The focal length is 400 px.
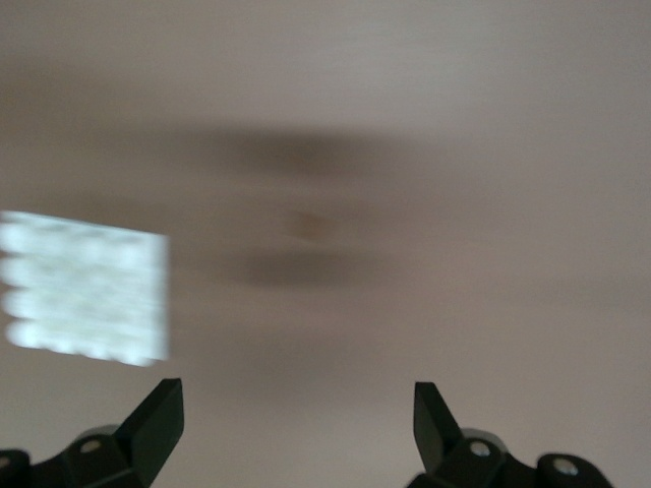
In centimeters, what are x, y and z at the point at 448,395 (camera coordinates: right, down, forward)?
(11.6, 14.5, 37.8)

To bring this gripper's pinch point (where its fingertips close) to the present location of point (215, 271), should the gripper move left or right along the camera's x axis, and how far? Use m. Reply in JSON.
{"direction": "left", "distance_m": 0.088}

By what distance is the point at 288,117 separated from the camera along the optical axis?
295mm

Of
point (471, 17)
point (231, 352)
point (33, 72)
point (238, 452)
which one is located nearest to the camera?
point (471, 17)

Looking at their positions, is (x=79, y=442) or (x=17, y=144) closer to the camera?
(x=79, y=442)

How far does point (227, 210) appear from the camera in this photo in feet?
1.062

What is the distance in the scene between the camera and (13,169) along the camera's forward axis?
32.0cm

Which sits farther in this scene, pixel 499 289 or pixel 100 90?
pixel 499 289

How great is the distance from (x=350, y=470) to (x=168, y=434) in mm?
341

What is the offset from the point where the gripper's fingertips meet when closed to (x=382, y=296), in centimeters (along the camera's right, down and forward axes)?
(5.9, -1.5, 18.0)

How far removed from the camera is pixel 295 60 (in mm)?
281

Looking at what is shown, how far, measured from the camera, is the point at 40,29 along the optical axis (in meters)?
0.283

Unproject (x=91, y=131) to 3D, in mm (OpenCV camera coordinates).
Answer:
(-186, -90, 306)

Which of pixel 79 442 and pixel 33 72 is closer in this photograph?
pixel 79 442

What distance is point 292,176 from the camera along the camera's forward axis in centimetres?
31.1

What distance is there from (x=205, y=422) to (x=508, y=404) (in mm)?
303

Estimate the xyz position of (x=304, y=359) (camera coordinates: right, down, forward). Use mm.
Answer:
(-22, 107, 371)

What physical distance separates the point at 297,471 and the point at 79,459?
376mm

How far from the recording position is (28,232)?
1.106 ft

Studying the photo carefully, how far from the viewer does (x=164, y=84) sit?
0.292 m

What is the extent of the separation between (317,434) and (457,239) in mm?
245

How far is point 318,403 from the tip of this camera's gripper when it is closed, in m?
0.245

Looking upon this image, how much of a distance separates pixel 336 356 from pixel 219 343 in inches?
4.36

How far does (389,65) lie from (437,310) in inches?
8.04

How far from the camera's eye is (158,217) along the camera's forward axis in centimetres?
32.9

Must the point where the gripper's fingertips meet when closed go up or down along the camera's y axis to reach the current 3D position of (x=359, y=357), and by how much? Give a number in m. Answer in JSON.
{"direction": "down", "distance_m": 0.045}

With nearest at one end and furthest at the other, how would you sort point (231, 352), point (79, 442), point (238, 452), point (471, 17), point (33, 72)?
1. point (79, 442)
2. point (471, 17)
3. point (33, 72)
4. point (231, 352)
5. point (238, 452)
